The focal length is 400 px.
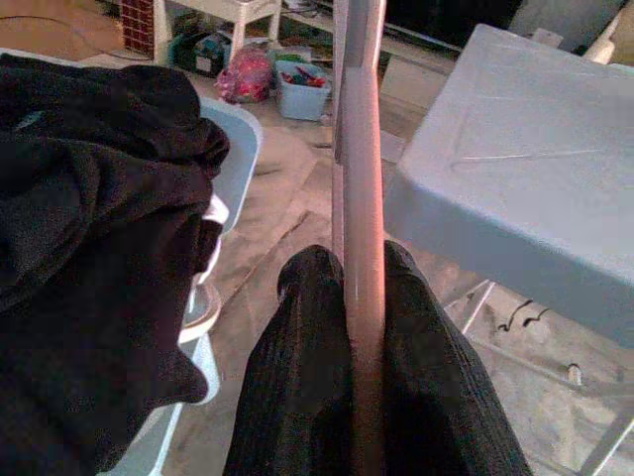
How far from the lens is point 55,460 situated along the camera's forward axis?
0.749 feet

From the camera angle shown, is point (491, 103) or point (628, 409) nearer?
point (491, 103)

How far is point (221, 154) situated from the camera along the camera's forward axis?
427 millimetres

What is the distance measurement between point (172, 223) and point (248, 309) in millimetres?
783

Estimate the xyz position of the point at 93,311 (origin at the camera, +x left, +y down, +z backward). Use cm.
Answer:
(13.7, 4.9, -24.7)

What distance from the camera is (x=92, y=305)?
248mm

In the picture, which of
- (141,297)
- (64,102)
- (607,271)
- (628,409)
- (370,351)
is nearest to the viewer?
(370,351)

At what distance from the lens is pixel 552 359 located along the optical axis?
3.770 feet

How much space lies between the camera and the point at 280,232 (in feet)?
4.25

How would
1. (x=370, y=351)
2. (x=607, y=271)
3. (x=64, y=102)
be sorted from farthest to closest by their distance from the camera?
(x=64, y=102)
(x=607, y=271)
(x=370, y=351)

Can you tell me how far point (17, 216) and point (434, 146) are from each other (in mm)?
252

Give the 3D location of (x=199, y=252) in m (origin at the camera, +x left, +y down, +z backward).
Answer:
(0.090, 0.016, -0.315)

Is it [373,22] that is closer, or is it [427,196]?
[373,22]

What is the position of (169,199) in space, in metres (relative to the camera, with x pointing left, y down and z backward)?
(0.108, -0.024, -0.299)

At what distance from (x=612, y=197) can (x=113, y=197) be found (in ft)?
1.09

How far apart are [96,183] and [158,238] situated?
5.5 cm

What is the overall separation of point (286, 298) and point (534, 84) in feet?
1.75

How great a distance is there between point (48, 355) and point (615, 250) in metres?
0.33

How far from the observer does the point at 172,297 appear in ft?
0.91

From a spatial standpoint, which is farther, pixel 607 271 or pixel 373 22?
pixel 607 271

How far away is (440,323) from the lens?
0.06 metres

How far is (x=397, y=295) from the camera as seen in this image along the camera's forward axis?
0.07 m

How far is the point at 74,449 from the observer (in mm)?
233
